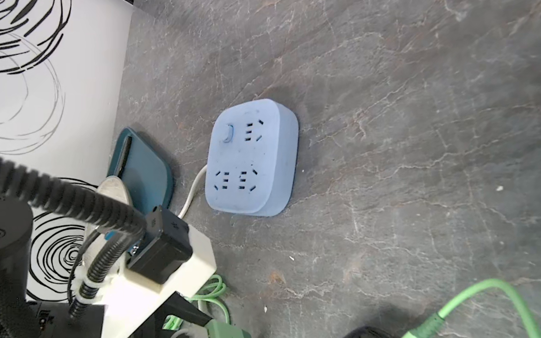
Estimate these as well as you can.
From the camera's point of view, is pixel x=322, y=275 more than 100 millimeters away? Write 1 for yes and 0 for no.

1

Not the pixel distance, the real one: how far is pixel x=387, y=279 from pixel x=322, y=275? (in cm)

Roughly 5.1 centimeters.

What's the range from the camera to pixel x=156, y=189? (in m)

Roughly 0.447 meters.

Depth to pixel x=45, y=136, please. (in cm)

Roughly 59.5 centimeters.

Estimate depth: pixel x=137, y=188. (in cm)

Roughly 49.3 centimeters.

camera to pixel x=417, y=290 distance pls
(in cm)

Roughly 19.8 centimeters.

